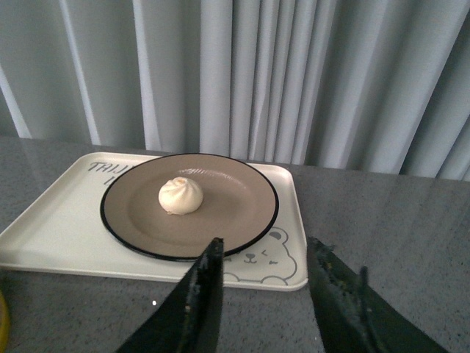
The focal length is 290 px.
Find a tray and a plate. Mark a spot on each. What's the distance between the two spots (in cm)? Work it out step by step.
Tray: pixel (59, 235), depth ≈ 38.4 cm
Plate: pixel (239, 209), depth ≈ 40.6 cm
Gap in the image plane ≈ 23.9 cm
Depth gap = 40.6 - 38.4 = 2.2 cm
Distance = √(gap in the image plane² + depth gap²) = √(23.9² + 2.2²) = 24.0 cm
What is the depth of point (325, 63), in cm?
48.7
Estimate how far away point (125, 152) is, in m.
0.592
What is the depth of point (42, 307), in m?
0.296
